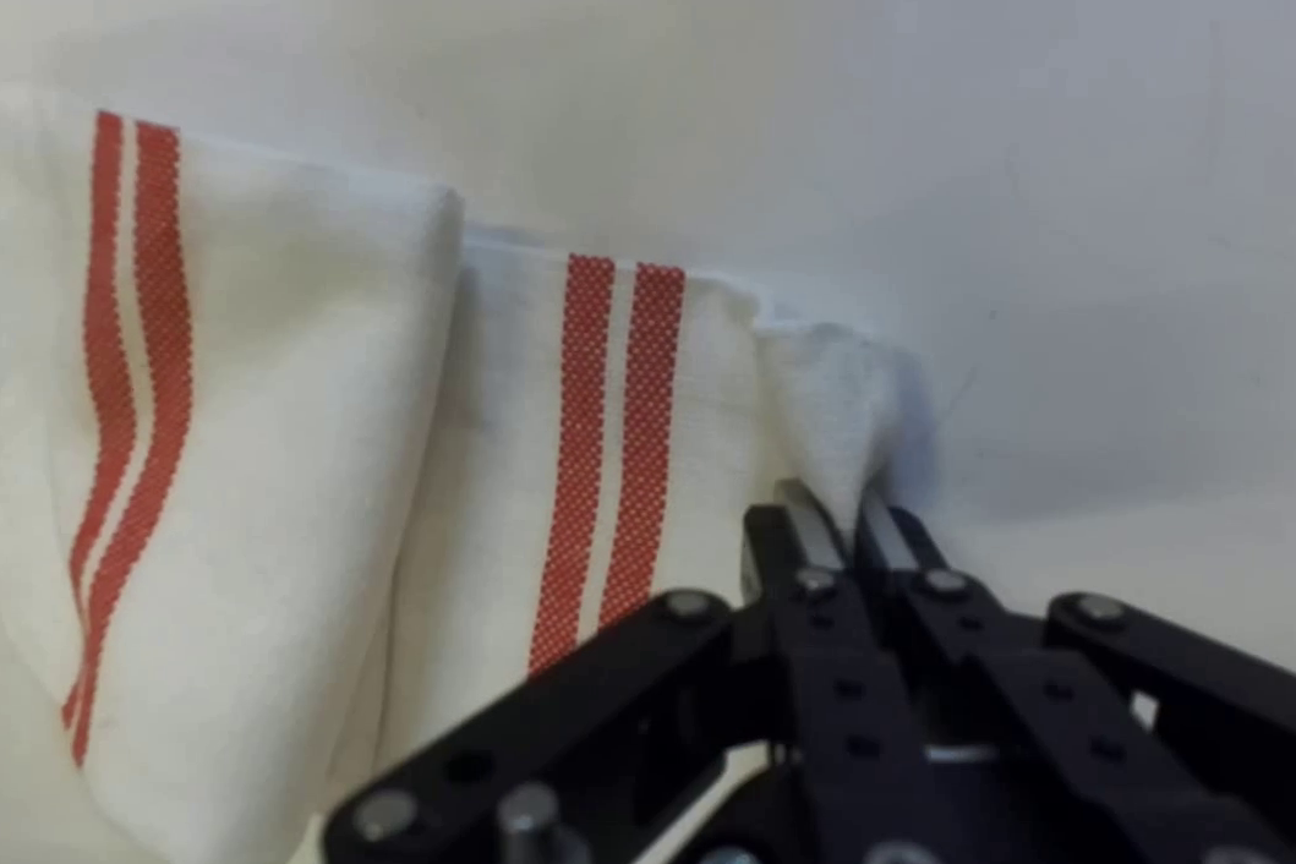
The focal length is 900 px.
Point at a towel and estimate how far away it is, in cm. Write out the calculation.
Pixel: (371, 442)
Edge pixels: (319, 807), (459, 204)
Size in pixels = √((459 - 319)² + (807 - 204)²) = 619 px
Physical size ≈ 13.8 cm
Depth = focal length · physical size / size in pixels = 900 · 13.8 / 619 = 20.1 cm
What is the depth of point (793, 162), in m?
0.172
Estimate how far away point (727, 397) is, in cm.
18.1
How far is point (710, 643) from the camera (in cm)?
11.3
